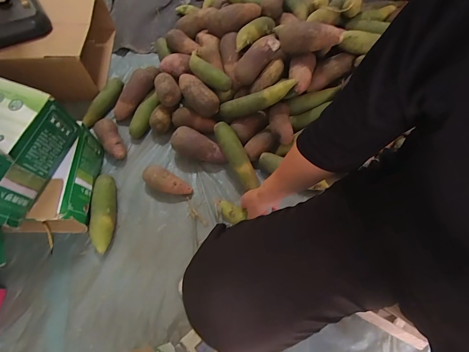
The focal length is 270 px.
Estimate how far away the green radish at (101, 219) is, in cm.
70.0
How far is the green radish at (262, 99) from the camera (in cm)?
75.8
